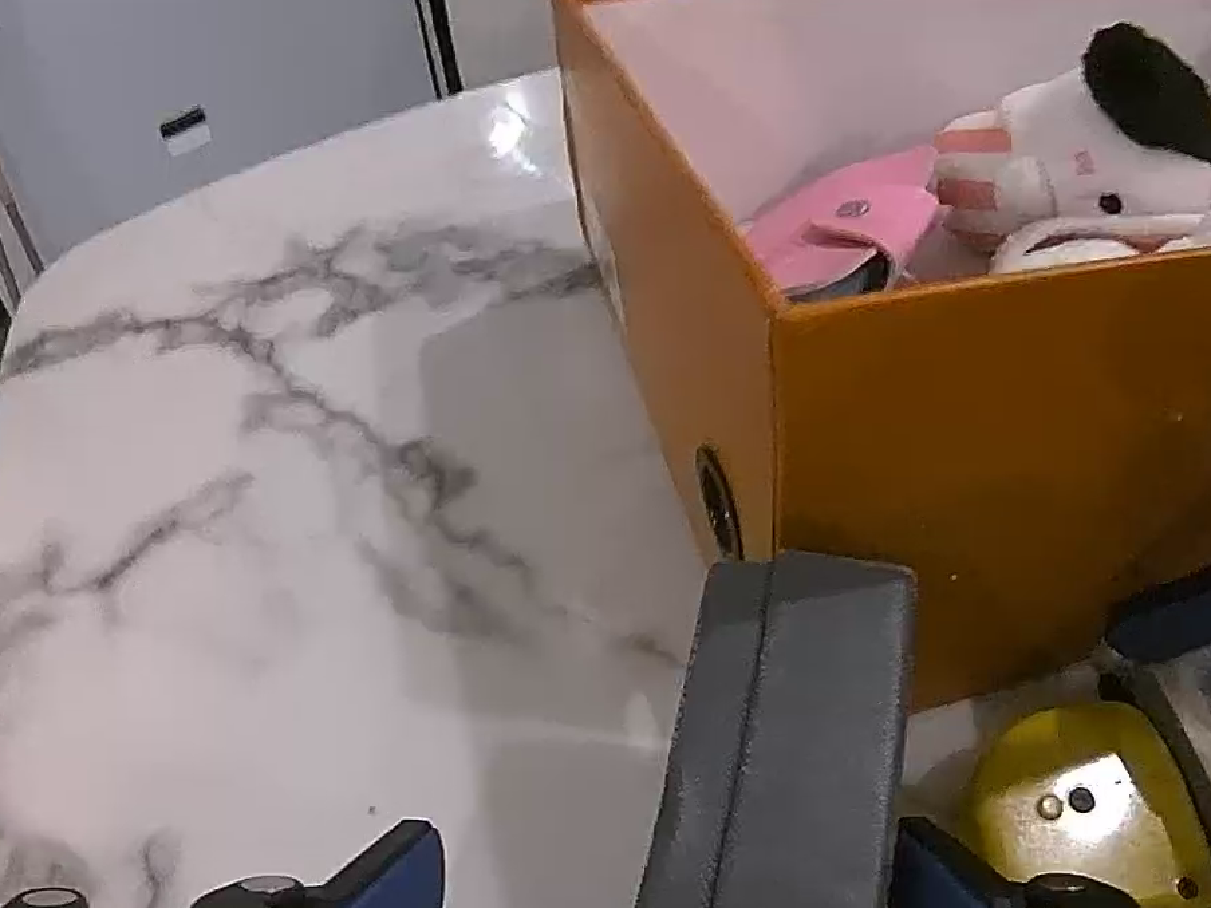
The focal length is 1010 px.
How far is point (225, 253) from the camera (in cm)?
38.8
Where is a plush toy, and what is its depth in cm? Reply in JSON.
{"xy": [1112, 146], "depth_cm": 24.4}
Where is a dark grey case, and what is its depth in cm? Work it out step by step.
Position in the image: (777, 816)
Edge pixels: (662, 796), (893, 836)
Size in pixels = sqrt((893 - 662)^2 + (836 - 796)^2) = 234 px
Physical size: about 3.3 cm
Distance from the camera = focal length * physical size / size in pixels = 1010 * 3.3 / 234 = 14.2 cm
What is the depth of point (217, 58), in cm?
142.5
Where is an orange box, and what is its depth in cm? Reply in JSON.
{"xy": [1045, 427], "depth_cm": 16.0}
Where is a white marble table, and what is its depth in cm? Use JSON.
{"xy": [241, 561], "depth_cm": 27.3}
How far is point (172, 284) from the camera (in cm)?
37.8
